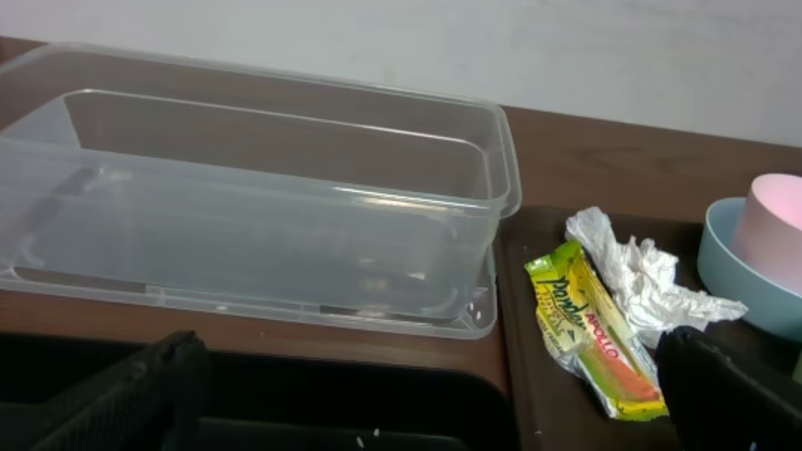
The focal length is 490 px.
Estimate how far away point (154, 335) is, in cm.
27.5
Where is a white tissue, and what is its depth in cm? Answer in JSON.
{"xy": [659, 307], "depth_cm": 31.5}
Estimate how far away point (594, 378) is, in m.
0.268
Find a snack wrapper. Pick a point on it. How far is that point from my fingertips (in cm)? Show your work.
Where the fingertips would meet: at (426, 355), depth ≈ 9.5 cm
Snack wrapper: at (594, 346), depth ≈ 29.8 cm
Forward = object depth − fingertip depth = 29.8 − 9.5 = 20.3 cm
Right of the fingertips ≈ 10.2 cm
Down from the fingertips ≈ 6.6 cm
Straight-line distance = √(forward² + right² + down²) = √(20.3² + 10.2² + 6.6²) = 23.7 cm
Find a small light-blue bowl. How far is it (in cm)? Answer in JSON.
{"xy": [781, 314], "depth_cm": 31.1}
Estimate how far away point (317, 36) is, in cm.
58.0
